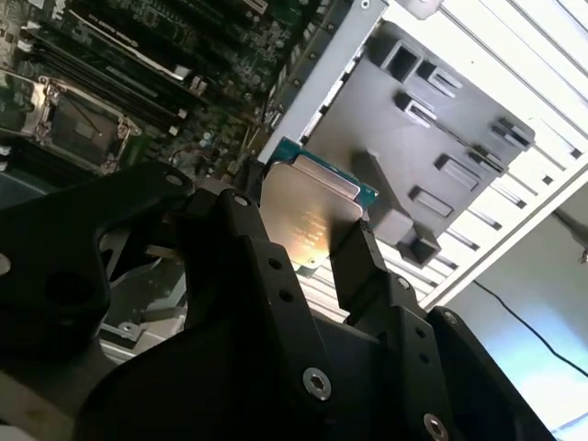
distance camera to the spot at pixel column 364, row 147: 41.1 cm
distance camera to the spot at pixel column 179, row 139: 38.2 cm
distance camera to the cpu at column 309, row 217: 14.5 cm
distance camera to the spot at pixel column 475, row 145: 41.0 cm
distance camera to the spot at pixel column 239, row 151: 38.2 cm
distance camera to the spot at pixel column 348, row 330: 9.0 cm
